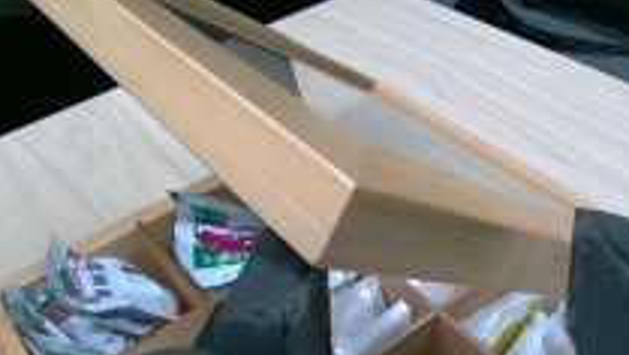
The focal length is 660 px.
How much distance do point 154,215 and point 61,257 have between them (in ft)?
0.16

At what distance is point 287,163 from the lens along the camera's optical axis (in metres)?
0.08

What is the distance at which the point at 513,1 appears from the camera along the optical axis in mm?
1846

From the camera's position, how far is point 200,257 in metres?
0.32

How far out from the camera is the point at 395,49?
0.59 meters

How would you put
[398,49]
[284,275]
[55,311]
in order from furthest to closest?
[398,49]
[55,311]
[284,275]

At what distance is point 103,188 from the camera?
48.6 cm

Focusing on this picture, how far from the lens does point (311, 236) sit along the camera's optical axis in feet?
0.25

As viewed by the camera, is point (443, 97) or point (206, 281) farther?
point (443, 97)

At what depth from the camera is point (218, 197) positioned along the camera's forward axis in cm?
34.4

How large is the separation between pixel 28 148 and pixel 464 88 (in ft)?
1.14

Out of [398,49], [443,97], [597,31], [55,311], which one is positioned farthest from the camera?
[597,31]

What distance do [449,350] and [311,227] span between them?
0.20 meters

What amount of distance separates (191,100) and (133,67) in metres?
0.02

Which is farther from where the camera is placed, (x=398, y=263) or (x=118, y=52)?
(x=118, y=52)

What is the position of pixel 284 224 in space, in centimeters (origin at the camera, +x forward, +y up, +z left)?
(8.0, -0.6, 0.3)

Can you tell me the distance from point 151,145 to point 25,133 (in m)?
0.12

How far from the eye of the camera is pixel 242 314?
0.225ft

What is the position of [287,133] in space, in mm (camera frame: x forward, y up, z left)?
(83, 5, 3)

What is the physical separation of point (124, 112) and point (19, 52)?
59.0 centimetres

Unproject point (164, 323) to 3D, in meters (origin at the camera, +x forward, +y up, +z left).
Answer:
(0.279, -0.061, 0.062)

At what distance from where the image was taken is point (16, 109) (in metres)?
1.09

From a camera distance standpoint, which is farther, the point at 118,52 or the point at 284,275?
the point at 118,52
